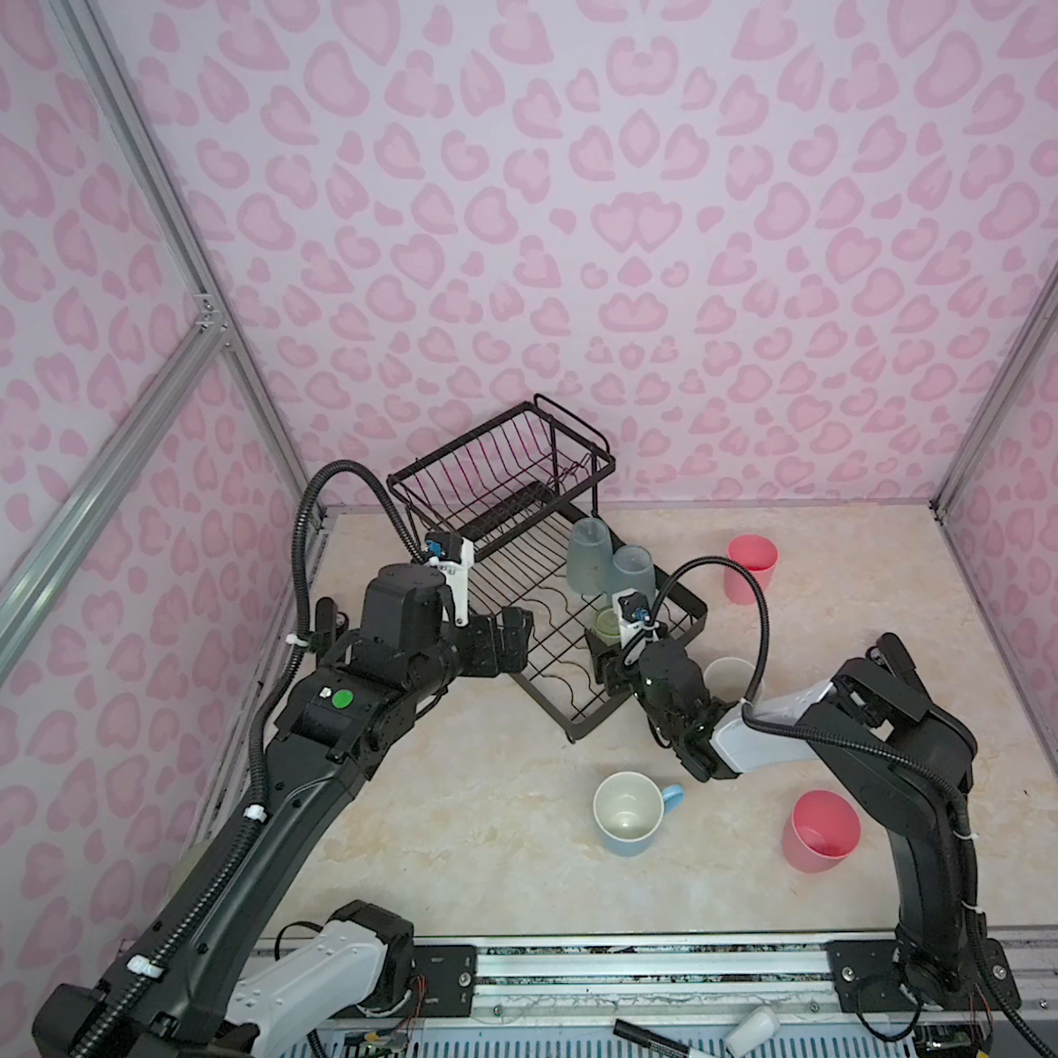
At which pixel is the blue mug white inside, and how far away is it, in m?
(629, 807), 0.876 m
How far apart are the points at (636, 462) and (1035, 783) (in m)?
0.770
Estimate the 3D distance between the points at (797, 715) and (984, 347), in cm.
76.4
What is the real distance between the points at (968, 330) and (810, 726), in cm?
76.9
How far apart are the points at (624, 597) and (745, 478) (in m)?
0.512
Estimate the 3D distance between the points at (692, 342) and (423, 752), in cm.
72.9
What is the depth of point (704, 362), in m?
1.044
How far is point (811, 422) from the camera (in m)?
1.134
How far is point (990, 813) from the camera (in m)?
0.870
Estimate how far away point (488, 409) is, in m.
1.091
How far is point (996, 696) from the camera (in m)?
0.979
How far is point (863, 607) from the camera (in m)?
1.087
